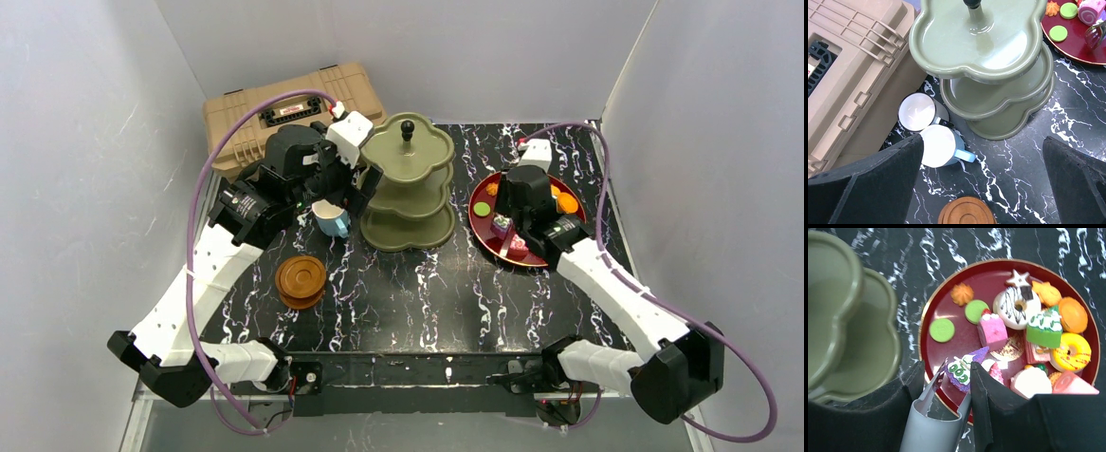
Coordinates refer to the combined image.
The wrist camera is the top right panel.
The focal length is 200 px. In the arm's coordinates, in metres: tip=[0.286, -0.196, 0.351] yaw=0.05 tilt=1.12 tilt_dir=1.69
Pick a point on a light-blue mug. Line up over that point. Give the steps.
Light-blue mug: pixel (938, 145)
Where the gripper would land: (1003, 154)
Offset right in the picture ≈ -0.118 m
Offset up in the picture ≈ 0.014 m
Picture right, in the arm's axes = (cos(yaw), sin(yaw)) = (cos(0.05), sin(0.05)) = (0.999, 0.050)
Picture up, in the arm's axes = (-sin(yaw), cos(yaw)) = (-0.050, 0.999)
Move = offset right × picture right + offset up × picture up = -0.118 × (0.999, 0.050) + 0.014 × (-0.050, 0.999) = (-0.119, 0.008) m
Target = tip + move = (0.286, -0.196) + (-0.119, 0.008) = (0.167, -0.188) m
Length of the move = √((-0.119)² + 0.008²) = 0.119 m
Lined up already (within 0.02 m)? 0.119 ≥ 0.02, so no
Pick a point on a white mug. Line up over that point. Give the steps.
White mug: pixel (915, 112)
Where the gripper would land: (1003, 154)
Offset right in the picture ≈ -0.182 m
Offset up in the picture ≈ 0.086 m
Picture right, in the arm's axes = (cos(yaw), sin(yaw)) = (cos(0.05), sin(0.05)) = (0.999, 0.050)
Picture up, in the arm's axes = (-sin(yaw), cos(yaw)) = (-0.050, 0.999)
Move = offset right × picture right + offset up × picture up = -0.182 × (0.999, 0.050) + 0.086 × (-0.050, 0.999) = (-0.186, 0.077) m
Target = tip + move = (0.286, -0.196) + (-0.186, 0.077) = (0.100, -0.119) m
Length of the move = √((-0.186)² + 0.077²) = 0.201 m
Lined up already (within 0.02 m)? 0.201 ≥ 0.02, so no
